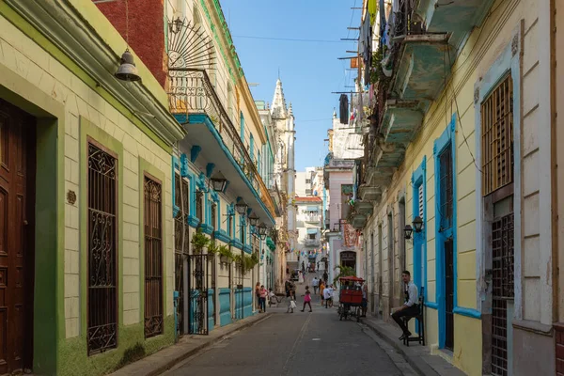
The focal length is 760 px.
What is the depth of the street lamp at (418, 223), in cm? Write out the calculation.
Opposite edges: (417, 216), (419, 232)
Real span ~ 31.2 cm
Apparent span = sqrt((419 - 417)**2 + (232 - 216)**2) = 16 px
Distance from the camera = focal length * real span / apparent span = 760 * 31.2 / 16 = 1482.0 cm
